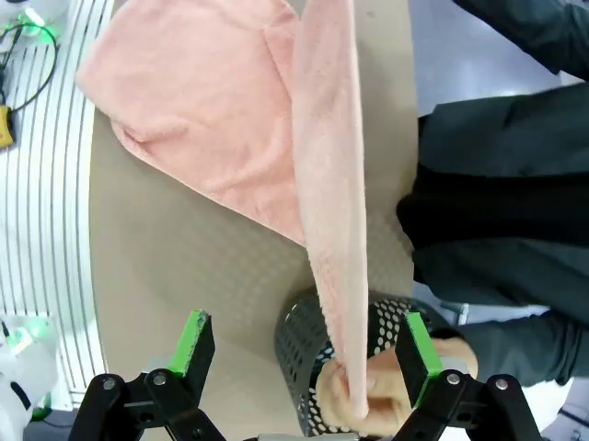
Give me the depth of pixel (370, 21). Report lengths in meters. Tell me briefly.
0.576 m.
Give me the depth of pixel (41, 175). Report lengths in meters. Tell me briefly.
0.535 m.
Give me the depth of pixel (64, 258). Report lengths in meters. Tell me briefly.
0.565 m.
Give me the depth of pixel (445, 117). Report lengths in meters. Tell me briefly.
0.598 m.
Give me the depth of pixel (452, 319). Report lengths in meters. Tell me briefly.
1.847 m.
Give me the depth of pixel (130, 361). Report lengths in meters. Tell me briefly.
0.485 m.
